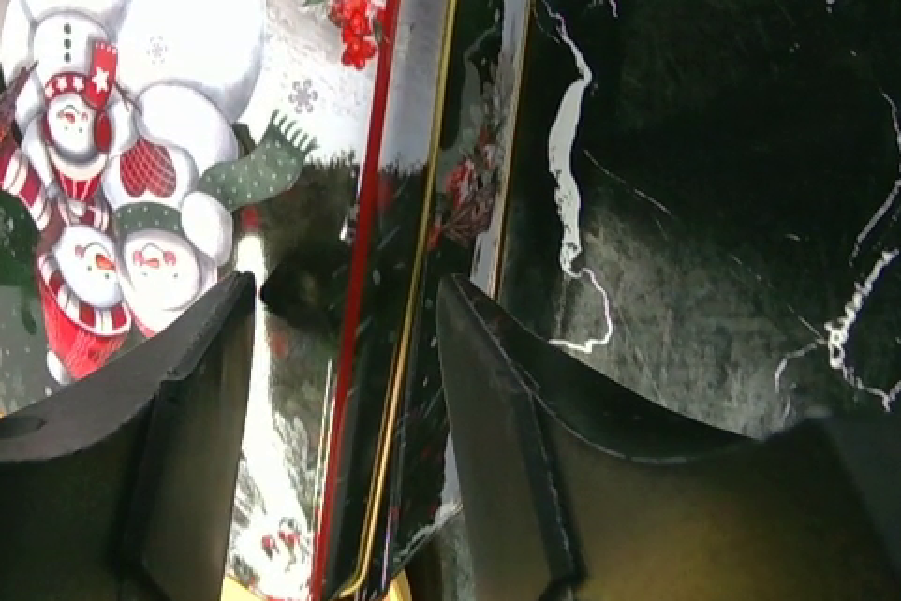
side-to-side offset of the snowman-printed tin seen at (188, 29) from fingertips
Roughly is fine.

Best guess: 0.03 m left.

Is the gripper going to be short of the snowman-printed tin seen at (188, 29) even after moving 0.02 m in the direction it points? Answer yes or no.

yes

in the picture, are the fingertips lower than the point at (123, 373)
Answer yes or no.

No.

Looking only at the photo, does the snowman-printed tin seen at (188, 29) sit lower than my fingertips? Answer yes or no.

No.

